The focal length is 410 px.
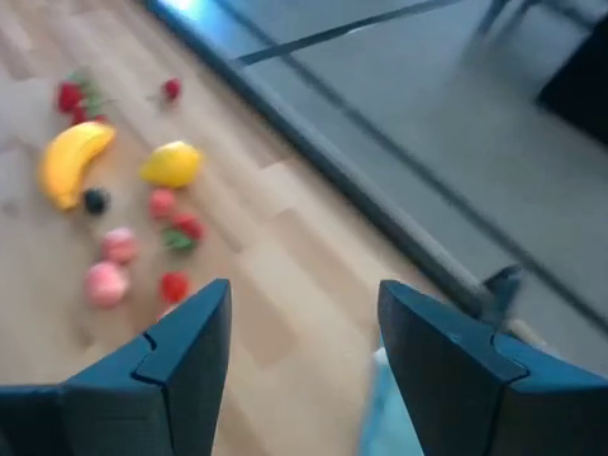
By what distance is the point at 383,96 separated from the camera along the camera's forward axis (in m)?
2.10

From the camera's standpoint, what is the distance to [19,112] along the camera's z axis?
411 mm

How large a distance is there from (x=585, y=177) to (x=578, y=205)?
23.6 cm

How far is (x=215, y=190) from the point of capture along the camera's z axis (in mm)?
415

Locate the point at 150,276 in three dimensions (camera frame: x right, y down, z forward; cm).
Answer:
(-13.2, 4.2, 34.6)

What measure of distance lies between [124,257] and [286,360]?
159 mm

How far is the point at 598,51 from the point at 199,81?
7.583 feet

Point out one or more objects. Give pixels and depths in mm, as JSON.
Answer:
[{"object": "banana", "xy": [74, 158], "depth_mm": 364}, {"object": "lemon", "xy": [171, 162], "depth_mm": 377}]

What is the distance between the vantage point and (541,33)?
9.641ft

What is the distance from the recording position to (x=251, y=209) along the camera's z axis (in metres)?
0.41

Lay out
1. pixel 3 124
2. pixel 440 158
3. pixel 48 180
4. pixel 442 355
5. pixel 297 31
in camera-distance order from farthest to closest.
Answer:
1. pixel 297 31
2. pixel 440 158
3. pixel 3 124
4. pixel 48 180
5. pixel 442 355

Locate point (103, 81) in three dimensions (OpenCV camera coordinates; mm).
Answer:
(-235, -171, 467)

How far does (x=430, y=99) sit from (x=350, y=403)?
212.0 centimetres

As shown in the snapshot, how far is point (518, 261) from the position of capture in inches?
66.49

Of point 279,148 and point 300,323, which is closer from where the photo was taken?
point 300,323

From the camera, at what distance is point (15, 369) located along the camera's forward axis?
0.921 ft

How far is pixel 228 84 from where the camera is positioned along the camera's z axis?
51.0 cm

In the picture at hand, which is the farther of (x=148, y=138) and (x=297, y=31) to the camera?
(x=297, y=31)
